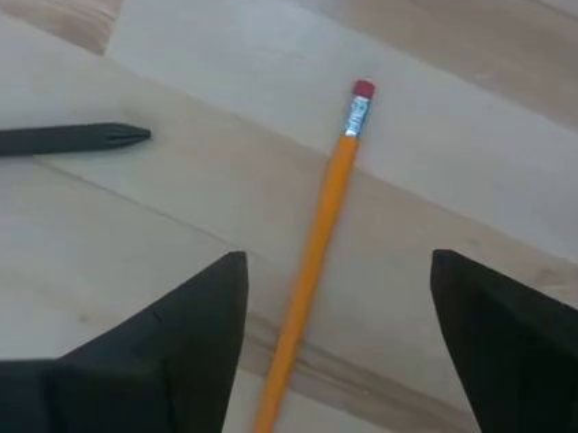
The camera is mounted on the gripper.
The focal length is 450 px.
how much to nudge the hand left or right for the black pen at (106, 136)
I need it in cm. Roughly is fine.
left: 8 cm

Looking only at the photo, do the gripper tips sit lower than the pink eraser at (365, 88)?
yes

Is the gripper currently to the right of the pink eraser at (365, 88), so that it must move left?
no

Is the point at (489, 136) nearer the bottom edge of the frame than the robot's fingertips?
no

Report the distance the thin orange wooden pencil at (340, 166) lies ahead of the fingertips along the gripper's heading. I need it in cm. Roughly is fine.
5 cm

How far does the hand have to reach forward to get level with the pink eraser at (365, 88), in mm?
59 mm

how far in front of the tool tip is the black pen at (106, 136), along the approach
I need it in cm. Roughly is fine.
5 cm

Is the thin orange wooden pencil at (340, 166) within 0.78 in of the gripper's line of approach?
yes

